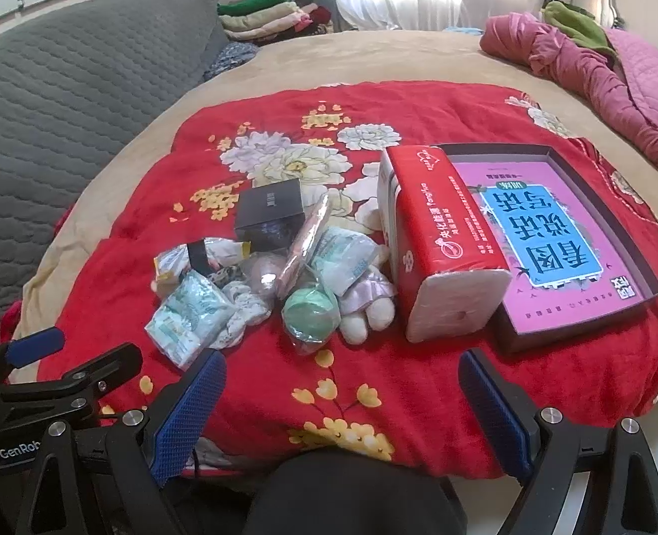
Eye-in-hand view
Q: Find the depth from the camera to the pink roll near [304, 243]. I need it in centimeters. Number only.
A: 26.0
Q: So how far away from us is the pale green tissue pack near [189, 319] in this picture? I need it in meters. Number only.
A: 0.251
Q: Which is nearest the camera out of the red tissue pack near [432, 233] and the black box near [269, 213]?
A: red tissue pack
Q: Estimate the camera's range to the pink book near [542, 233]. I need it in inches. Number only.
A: 12.0
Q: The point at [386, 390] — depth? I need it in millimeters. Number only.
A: 225
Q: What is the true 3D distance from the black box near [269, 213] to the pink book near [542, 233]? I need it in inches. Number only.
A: 12.4
